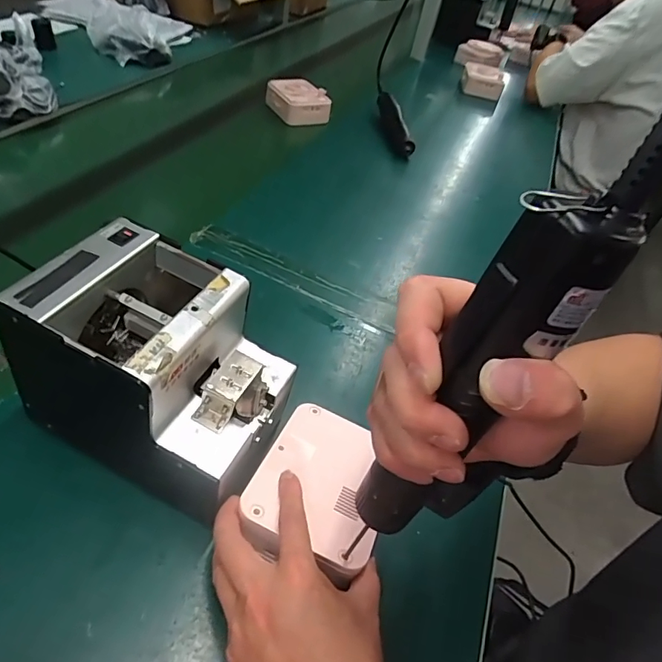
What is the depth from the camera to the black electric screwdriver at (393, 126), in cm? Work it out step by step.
Edge pixels: (380, 92), (407, 159)
True size across the line of sight ≈ 14.9 cm
Apparent size = √((407 - 380)² + (159 - 92)²) = 72 px
Focal length ≈ 480 px
Distance = focal length · true size / apparent size = 480 · 14.9 / 72 = 99.3 cm
